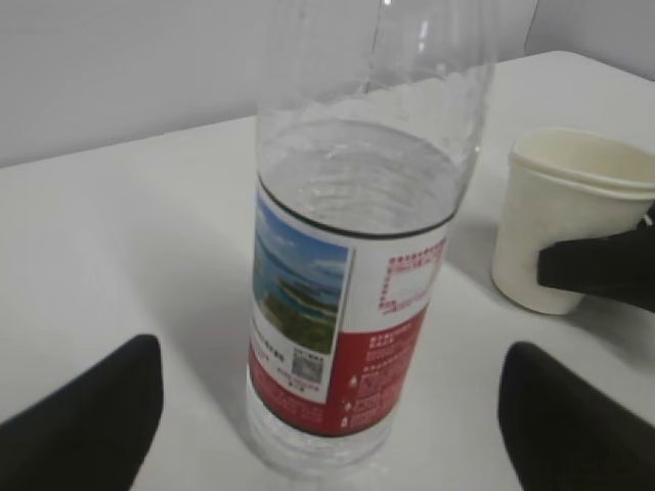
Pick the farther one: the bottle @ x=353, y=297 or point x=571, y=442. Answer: the bottle @ x=353, y=297
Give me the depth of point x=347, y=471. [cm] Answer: 19.2 cm
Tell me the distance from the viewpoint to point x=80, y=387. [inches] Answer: 3.6 in
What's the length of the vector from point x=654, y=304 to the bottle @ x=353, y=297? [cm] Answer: 18.4 cm
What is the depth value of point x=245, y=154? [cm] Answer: 40.7 cm
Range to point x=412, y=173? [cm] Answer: 12.5 cm
